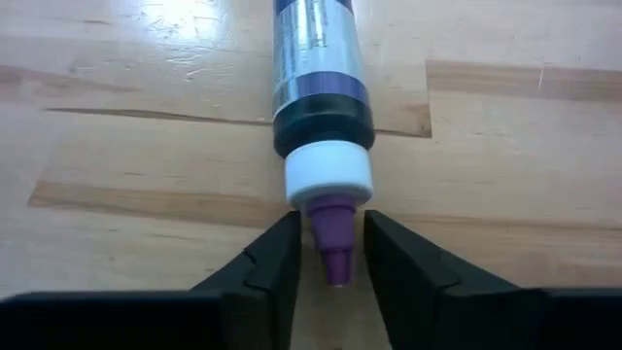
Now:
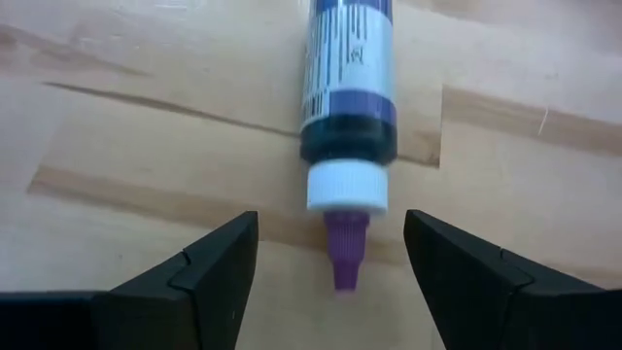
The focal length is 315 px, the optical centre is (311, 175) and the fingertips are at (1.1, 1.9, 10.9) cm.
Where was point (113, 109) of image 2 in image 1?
[106, 123]
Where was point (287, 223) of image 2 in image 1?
[276, 209]
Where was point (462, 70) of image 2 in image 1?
[444, 43]
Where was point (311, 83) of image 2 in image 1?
[278, 73]
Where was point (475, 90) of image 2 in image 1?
[461, 60]
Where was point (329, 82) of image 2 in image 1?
[295, 69]
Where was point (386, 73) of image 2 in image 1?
[349, 53]
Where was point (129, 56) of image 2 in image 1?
[121, 77]
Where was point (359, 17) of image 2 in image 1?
[317, 7]
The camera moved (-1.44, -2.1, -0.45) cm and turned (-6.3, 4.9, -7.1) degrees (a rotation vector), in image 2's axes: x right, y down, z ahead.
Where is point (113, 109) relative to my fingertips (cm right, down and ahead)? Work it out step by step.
Same point in image 1: (106, 123)
Lens distortion: small
With the camera's turn undone = (106, 123) rotated by (6.3, -4.9, 7.1) degrees = (69, 53)
Disparity in y = 53 - 109 = -56 px
Pixels from centre = 53 - 175 = -122 px
Depth = (focal length × move down - pixels from centre × move ahead) / disparity = (315 × (-2.1) - (-122) × (-0.45)) / (-56) = (-661.5 - 54.9) / (-56) = -716.4 / (-56) = 12.8 cm
Right of the camera = (x - centre x) × depth / focal length = (113 - 311) × 12.8 / 315 = -8.0 cm
Down from the camera = (y - centre y) × depth / focal length = (109 - 175) × 12.8 / 315 = -2.7 cm
Offset = (right, down, depth) - fingertips = (-8.0, -2.7, 12.8) - (1.1, 1.9, 10.9) = (-9.1, -4.6, 1.9) cm
Would the fingertips close on that exact spot? no
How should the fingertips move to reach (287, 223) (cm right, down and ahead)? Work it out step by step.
Same point in image 1: (276, 209)
Lens distortion: small
With the camera's turn undone = (276, 209) rotated by (6.3, -4.9, 7.1) degrees = (247, 168)
Disparity in y = 168 - 223 = -55 px
Pixels from centre = 168 - 175 = -7 px
Depth = (focal length × move down - pixels from centre × move ahead) / disparity = (315 × (-2.1) - (-7) × (-0.45)) / (-55) = (-661.5 - 3.15) / (-55) = -664.65 / (-55) = 12.1 cm
Right of the camera = (x - centre x) × depth / focal length = (287 - 311) × 12.1 / 315 = -0.9 cm
Down from the camera = (y - centre y) × depth / focal length = (223 - 175) × 12.1 / 315 = 1.8 cm
Offset = (right, down, depth) - fingertips = (-0.9, 1.8, 12.1) - (1.1, 1.9, 10.9) = (-2.0, -0.1, 1.2) cm
Would the fingertips close on that exact spot? maybe
